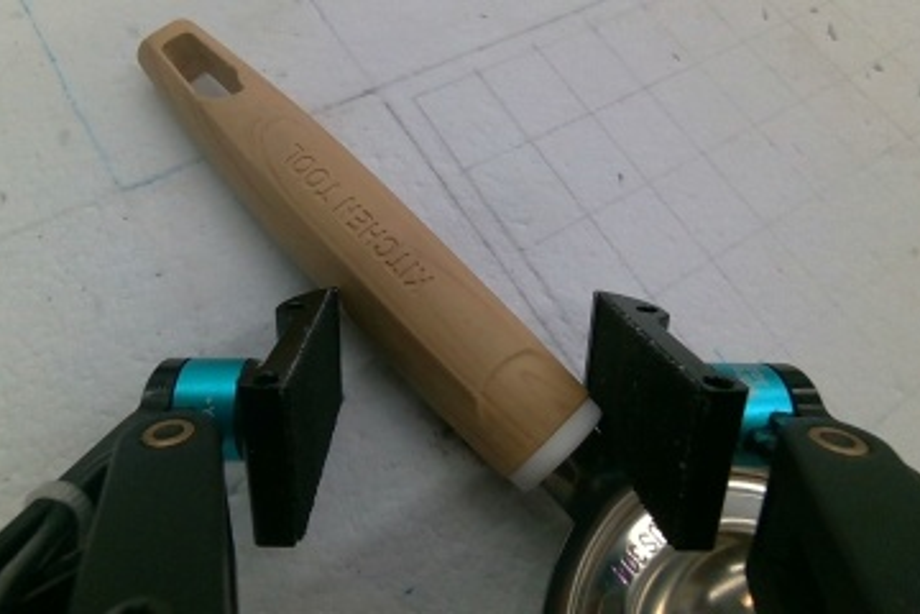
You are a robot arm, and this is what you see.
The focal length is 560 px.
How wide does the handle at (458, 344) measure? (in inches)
around 0.9 inches

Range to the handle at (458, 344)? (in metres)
around 0.096 metres

